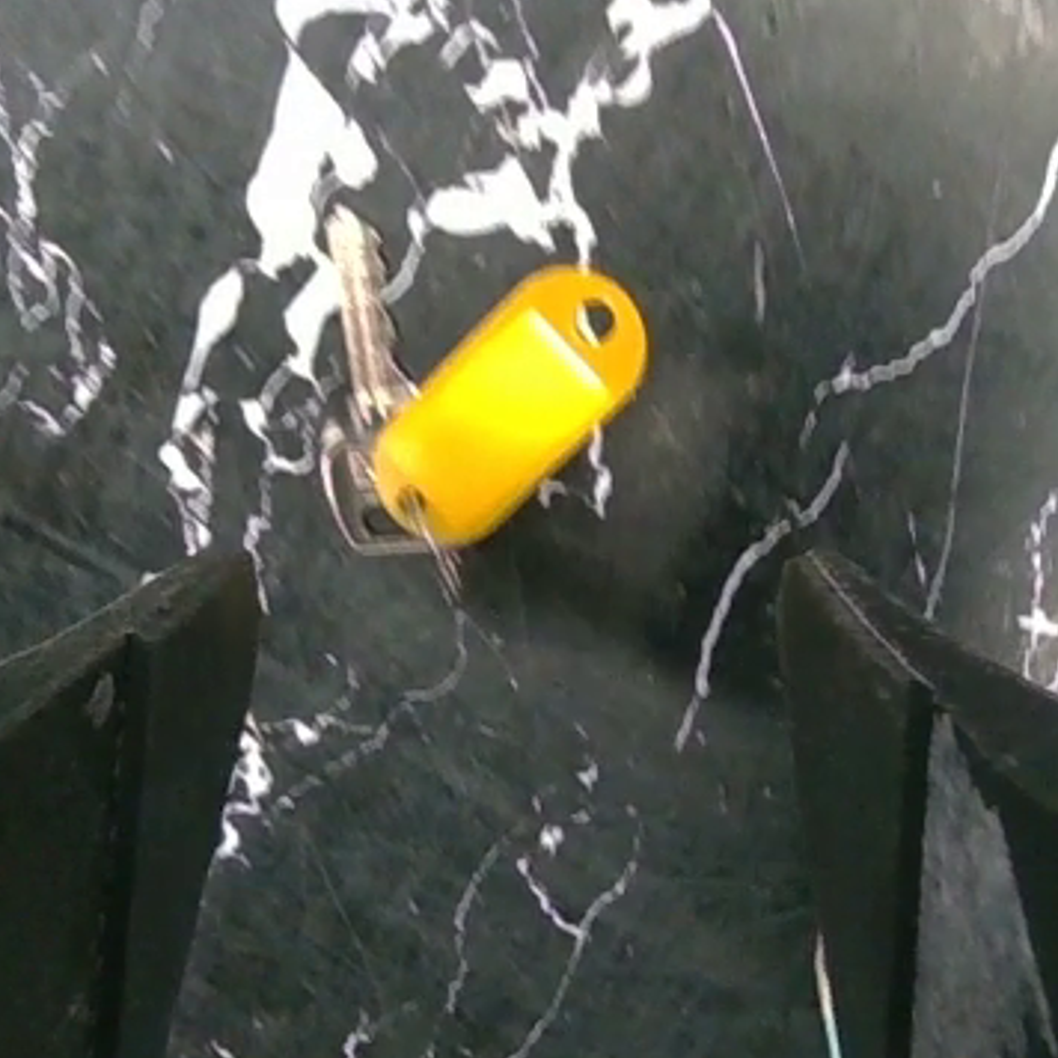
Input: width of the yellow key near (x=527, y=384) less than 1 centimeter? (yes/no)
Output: no
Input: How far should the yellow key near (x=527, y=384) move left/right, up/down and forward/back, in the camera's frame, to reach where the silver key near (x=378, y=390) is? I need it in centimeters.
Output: left by 2.3 centimeters, then down by 0.0 centimeters, then forward by 1.3 centimeters
